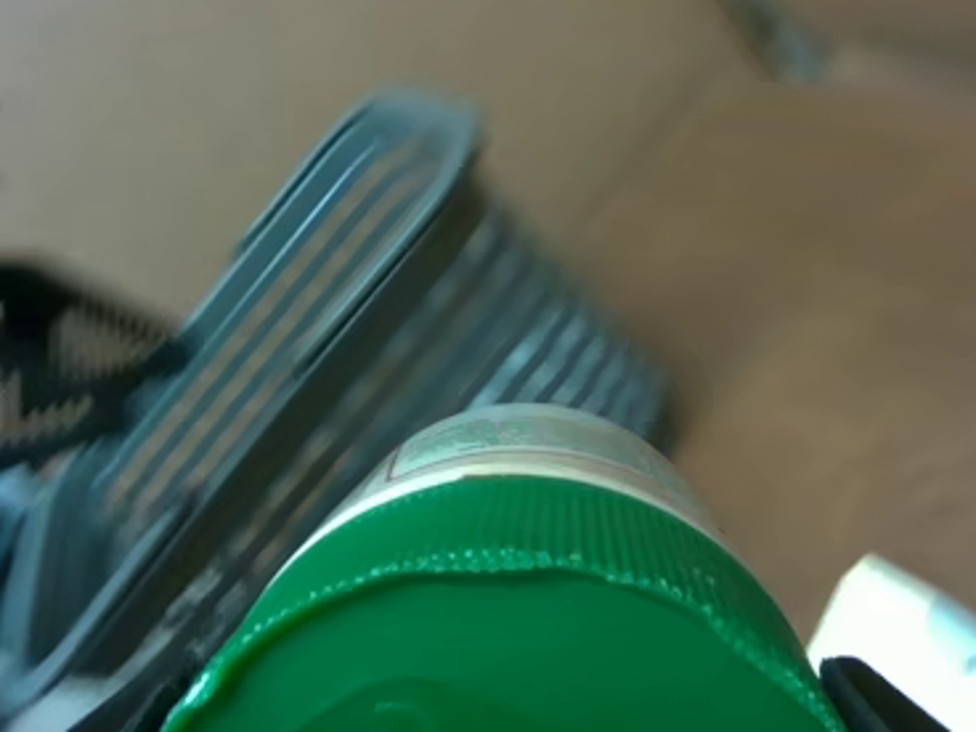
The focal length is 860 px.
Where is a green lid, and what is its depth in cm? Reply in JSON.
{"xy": [510, 690], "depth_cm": 6.5}
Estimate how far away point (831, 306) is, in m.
0.607
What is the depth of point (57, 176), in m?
0.742
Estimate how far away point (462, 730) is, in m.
0.066
